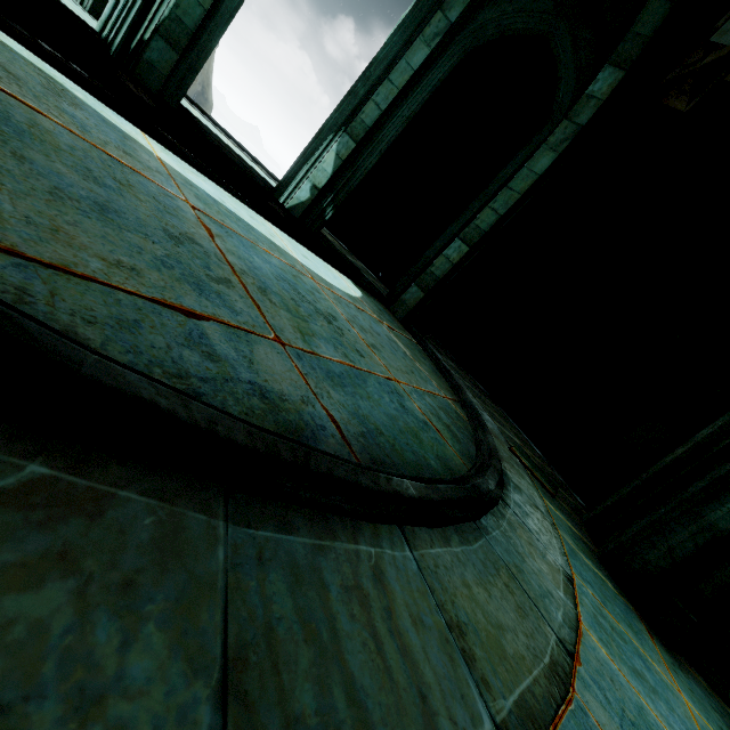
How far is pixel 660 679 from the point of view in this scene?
238 centimetres

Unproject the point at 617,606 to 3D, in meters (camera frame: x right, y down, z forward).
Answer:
(2.05, 1.96, 2.96)

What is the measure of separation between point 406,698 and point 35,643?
0.78 metres

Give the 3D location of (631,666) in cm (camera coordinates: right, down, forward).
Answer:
(157, 178, 215)

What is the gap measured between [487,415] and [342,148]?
6.04 meters

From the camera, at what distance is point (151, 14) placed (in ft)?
18.6

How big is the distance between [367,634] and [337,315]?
305 centimetres

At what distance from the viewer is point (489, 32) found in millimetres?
7016

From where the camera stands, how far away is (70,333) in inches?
40.8

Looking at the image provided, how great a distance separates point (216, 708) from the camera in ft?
1.94

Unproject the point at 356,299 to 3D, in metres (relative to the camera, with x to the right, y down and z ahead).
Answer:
(-0.13, -0.99, 5.50)

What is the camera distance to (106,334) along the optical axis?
1.14m

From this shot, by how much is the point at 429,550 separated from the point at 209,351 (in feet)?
3.92

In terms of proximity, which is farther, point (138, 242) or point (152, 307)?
point (138, 242)

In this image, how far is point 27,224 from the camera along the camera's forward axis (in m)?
1.26

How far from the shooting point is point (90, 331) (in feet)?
3.61

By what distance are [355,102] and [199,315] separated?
767 cm

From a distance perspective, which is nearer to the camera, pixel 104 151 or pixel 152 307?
pixel 152 307

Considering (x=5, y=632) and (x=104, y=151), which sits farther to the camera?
(x=104, y=151)

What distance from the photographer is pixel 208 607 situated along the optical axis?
70cm

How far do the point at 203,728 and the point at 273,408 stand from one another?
40.8 inches

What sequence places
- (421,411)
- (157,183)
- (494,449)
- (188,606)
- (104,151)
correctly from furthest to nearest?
(494,449) > (421,411) > (157,183) > (104,151) > (188,606)

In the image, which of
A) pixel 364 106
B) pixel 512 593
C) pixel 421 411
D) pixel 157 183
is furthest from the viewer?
pixel 364 106
